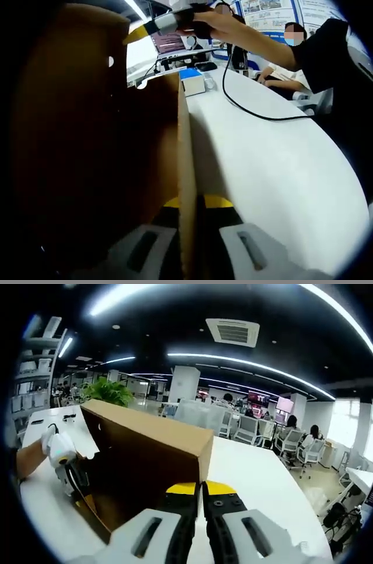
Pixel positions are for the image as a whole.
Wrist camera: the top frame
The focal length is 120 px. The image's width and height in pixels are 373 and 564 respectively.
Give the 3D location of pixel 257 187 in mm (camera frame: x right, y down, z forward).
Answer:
(71, 51, 119)

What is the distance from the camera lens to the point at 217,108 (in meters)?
0.25

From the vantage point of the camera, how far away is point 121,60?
16.3cm

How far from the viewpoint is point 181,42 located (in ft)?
2.42

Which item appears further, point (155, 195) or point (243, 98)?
point (243, 98)

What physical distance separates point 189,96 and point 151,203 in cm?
28.0

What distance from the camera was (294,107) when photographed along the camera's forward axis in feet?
0.68

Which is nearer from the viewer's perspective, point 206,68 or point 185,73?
point 185,73

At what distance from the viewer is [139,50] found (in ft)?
10.06

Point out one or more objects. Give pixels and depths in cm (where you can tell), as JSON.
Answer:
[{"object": "white table", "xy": [274, 175], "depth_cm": 12.2}, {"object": "black cable", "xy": [263, 117]}, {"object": "brown cardboard shoe box", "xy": [157, 145], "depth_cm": 19.6}]

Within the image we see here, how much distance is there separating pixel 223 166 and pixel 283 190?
8.4cm

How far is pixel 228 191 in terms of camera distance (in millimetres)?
124

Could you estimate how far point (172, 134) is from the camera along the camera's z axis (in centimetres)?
21.3

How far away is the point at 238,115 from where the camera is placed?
0.716 ft

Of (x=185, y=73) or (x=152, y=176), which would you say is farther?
(x=185, y=73)

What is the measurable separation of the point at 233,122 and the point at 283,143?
94 millimetres

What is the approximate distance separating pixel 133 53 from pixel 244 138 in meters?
4.78

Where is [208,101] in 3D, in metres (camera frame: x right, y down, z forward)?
(0.034, -0.094, 0.278)
